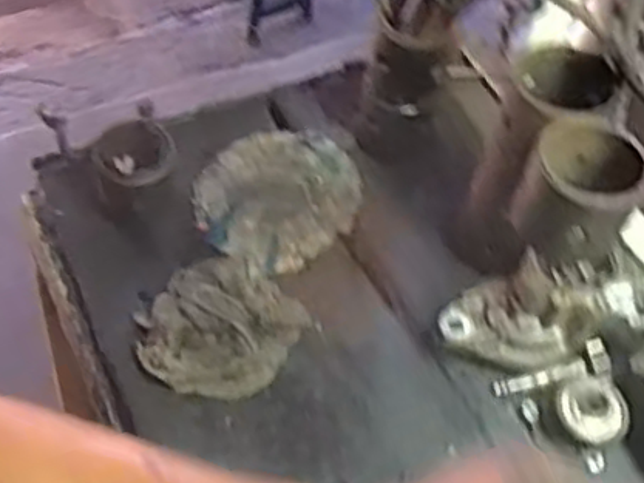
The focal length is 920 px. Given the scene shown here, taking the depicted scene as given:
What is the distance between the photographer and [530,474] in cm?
35.5

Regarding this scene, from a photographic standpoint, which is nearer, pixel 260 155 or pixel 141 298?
pixel 141 298

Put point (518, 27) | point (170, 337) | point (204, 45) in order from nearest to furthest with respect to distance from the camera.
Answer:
point (170, 337), point (518, 27), point (204, 45)

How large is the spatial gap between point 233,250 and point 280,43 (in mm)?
1934

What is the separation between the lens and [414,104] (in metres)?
0.970

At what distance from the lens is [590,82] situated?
0.808 m

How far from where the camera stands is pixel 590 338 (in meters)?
0.850

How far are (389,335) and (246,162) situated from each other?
26.1cm

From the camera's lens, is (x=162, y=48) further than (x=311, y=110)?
Yes

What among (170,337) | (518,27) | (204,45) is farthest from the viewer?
(204,45)

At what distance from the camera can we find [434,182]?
1.049 m

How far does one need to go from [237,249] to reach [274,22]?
2.045 metres

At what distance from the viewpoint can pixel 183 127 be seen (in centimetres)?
102.1

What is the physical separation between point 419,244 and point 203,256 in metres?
0.224

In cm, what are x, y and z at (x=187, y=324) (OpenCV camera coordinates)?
(-12.8, 7.9, 86.4)

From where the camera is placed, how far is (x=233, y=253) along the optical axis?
0.940 meters

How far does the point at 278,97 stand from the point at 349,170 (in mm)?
142

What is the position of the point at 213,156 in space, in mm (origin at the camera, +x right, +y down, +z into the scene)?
(-121, -95, 1020)

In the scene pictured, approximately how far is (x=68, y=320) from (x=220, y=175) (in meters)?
0.228

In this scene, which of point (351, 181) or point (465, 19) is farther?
point (351, 181)

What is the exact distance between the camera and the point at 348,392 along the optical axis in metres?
0.891

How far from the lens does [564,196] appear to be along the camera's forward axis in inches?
28.93

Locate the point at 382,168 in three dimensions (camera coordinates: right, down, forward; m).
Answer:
(0.069, -0.083, 1.057)
